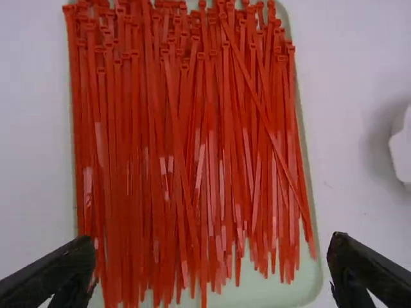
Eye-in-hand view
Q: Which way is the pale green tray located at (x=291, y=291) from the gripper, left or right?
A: right
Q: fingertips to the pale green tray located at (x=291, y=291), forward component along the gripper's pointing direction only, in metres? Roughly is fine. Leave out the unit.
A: 0.12
